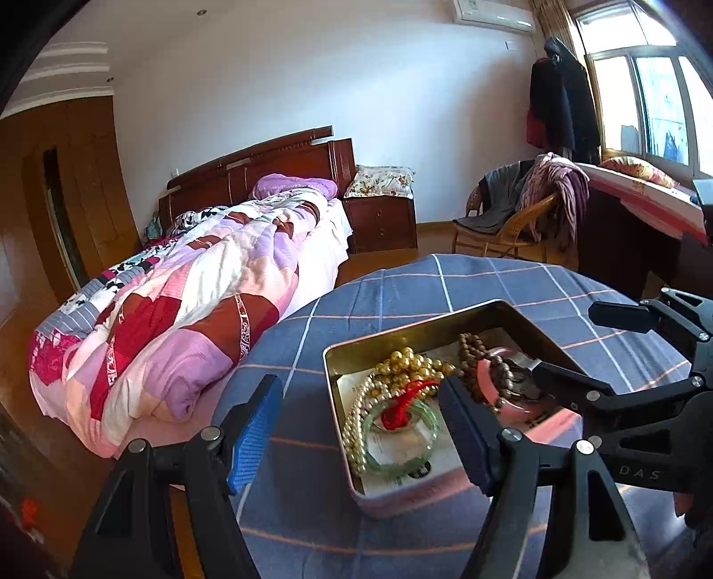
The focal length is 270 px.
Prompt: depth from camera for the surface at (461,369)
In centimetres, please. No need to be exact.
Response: Depth: 23 cm.

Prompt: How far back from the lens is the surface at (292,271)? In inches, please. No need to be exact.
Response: Looks like 32 in.

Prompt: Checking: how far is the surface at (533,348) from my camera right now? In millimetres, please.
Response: Estimated at 225 mm.

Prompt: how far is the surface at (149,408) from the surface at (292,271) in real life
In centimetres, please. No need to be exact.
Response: Approximately 56 cm.

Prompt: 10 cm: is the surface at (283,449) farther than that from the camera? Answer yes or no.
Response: Yes

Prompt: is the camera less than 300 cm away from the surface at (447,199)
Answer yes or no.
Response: Yes

